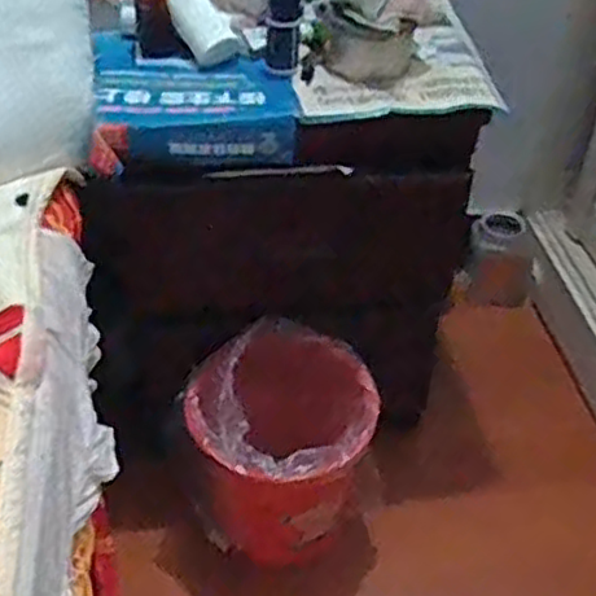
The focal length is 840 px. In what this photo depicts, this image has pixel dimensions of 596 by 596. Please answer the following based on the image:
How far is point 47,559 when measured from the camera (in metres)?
0.68

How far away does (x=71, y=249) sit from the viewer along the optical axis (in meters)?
0.89

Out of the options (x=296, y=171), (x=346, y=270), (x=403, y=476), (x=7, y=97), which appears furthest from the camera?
(x=403, y=476)

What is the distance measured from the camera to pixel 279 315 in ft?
3.57

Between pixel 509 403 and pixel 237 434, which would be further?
pixel 509 403

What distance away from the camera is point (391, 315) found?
3.648 ft

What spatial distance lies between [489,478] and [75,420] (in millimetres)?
663

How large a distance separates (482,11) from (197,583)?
1.03m

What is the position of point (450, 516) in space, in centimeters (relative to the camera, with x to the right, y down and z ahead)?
(21.7, 31.2, 120.9)

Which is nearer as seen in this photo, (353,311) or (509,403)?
(353,311)

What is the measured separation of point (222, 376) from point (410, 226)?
296mm

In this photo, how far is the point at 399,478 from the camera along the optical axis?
3.966 feet

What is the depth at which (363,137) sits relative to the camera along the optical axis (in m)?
0.92

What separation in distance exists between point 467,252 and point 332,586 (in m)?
0.66

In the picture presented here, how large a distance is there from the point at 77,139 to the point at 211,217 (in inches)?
7.53

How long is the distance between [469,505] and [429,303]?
0.31 meters

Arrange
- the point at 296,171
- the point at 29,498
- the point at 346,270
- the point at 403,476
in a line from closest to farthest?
the point at 29,498 < the point at 296,171 < the point at 346,270 < the point at 403,476

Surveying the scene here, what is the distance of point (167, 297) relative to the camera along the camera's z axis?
1090 mm

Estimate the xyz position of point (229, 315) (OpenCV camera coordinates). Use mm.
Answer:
(-88, 23, 1093)

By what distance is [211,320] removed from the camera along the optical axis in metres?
1.10

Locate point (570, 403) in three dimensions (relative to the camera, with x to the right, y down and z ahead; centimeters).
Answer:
(43.4, 16.8, 134.8)

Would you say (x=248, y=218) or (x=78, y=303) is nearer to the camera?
(x=78, y=303)

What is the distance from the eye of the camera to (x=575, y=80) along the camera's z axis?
1444 mm
